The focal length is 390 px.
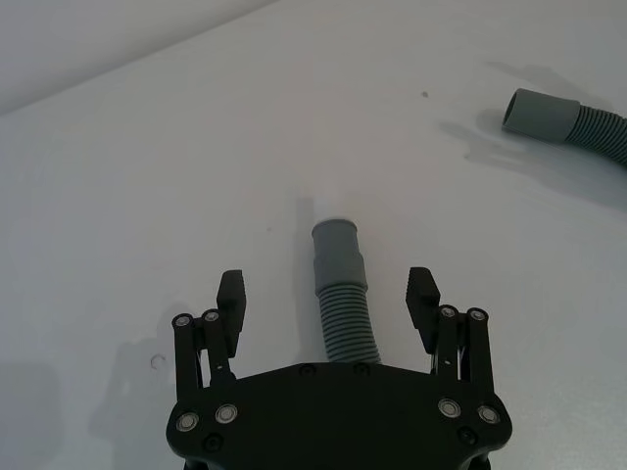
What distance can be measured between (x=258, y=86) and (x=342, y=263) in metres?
0.208

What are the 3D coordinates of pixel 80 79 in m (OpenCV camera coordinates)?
(-0.219, -0.148, 0.360)

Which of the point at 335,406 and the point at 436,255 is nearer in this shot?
the point at 335,406

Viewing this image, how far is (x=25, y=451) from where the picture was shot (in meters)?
0.186

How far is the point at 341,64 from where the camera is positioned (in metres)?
0.348

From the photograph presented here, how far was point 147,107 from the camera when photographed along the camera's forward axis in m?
0.333

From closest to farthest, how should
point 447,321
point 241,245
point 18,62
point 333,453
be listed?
1. point 333,453
2. point 447,321
3. point 241,245
4. point 18,62

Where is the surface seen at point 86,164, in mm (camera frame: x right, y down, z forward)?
(-176, -56, 297)

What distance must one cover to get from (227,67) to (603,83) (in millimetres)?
331

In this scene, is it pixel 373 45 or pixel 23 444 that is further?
pixel 373 45

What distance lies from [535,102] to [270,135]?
0.649ft

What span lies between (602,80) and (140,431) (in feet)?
1.417

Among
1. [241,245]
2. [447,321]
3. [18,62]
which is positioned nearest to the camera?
[447,321]

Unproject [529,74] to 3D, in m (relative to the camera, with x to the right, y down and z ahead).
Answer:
(0.191, -0.143, 0.336)

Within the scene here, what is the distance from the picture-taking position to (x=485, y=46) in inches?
14.04

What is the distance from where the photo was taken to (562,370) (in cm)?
20.3

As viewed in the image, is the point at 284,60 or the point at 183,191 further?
the point at 284,60

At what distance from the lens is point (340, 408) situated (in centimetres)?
9.9

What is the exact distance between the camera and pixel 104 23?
34.2cm

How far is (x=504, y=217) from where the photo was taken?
0.844 ft

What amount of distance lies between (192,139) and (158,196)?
0.196 ft

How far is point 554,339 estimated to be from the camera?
0.212m

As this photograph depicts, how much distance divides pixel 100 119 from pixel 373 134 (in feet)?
0.755
